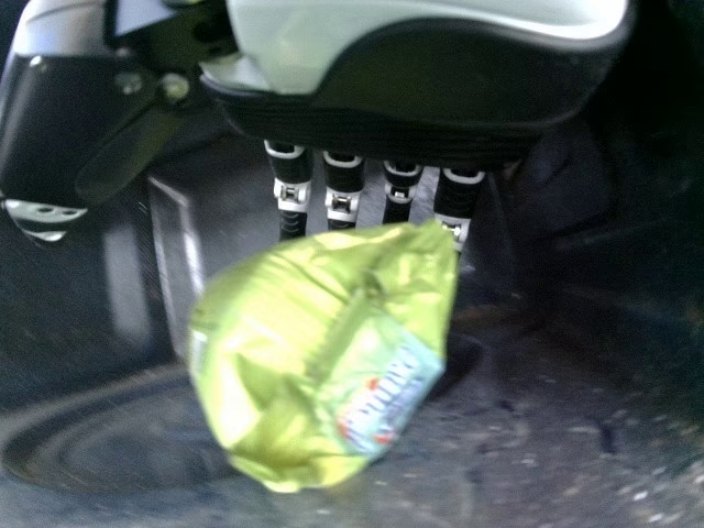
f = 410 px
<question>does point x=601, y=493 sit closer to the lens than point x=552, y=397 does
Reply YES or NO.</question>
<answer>YES.</answer>
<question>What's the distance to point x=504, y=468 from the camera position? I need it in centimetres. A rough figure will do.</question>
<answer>6</answer>
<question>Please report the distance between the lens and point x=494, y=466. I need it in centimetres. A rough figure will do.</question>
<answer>6</answer>
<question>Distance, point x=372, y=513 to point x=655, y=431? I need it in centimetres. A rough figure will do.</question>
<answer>4</answer>
